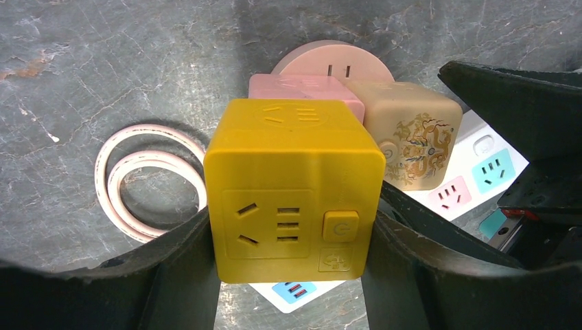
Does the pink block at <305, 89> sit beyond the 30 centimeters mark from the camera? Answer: nope
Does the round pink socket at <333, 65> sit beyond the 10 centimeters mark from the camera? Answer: yep
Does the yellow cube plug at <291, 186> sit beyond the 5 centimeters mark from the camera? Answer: yep
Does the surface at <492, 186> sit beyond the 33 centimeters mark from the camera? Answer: nope
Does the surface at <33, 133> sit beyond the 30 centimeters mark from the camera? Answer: nope
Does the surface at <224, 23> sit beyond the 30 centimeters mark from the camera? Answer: nope
